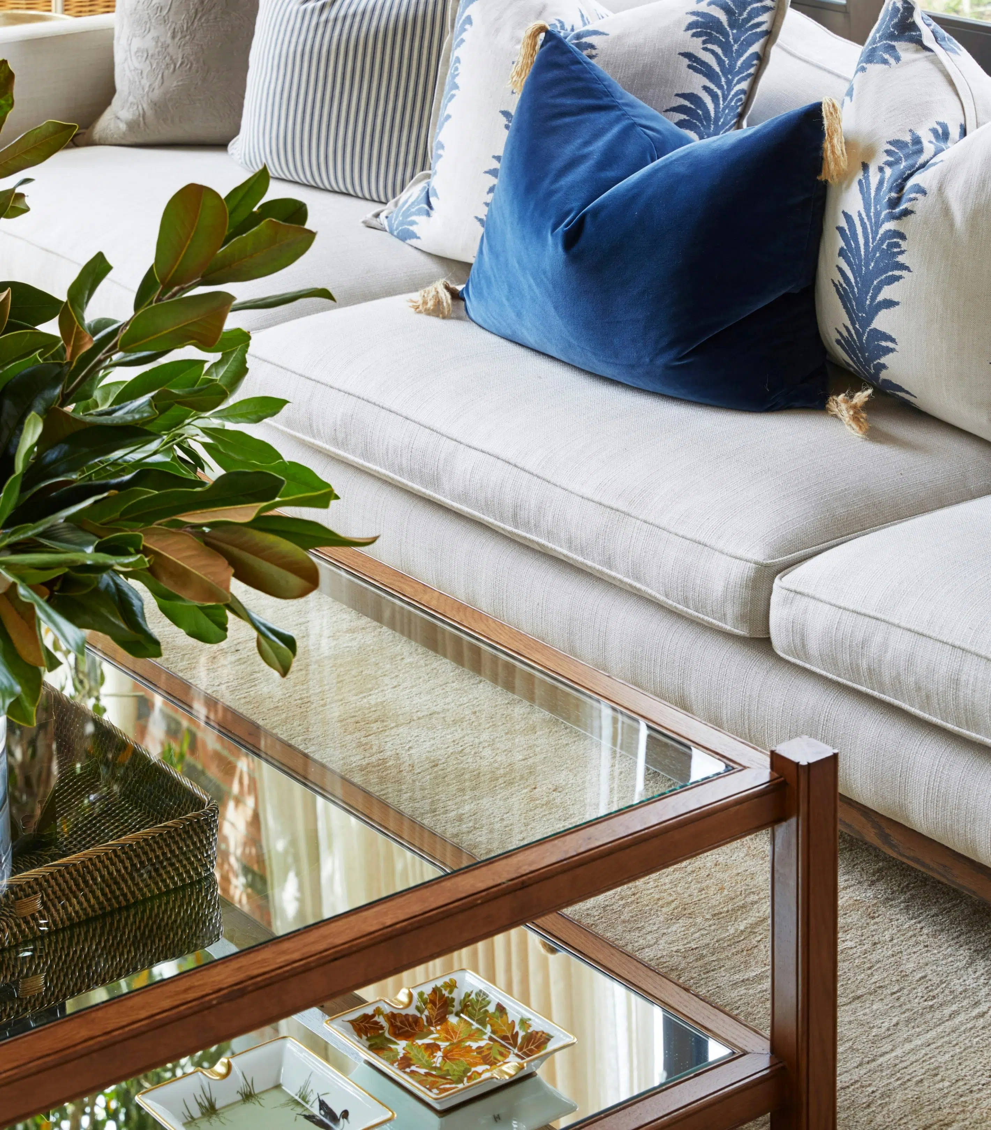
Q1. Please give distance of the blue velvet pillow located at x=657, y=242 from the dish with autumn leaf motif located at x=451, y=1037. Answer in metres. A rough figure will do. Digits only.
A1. 1.1

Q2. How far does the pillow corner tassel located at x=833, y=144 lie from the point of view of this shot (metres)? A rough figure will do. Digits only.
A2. 2.7

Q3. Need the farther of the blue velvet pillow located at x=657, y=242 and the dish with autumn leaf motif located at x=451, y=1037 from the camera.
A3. blue velvet pillow

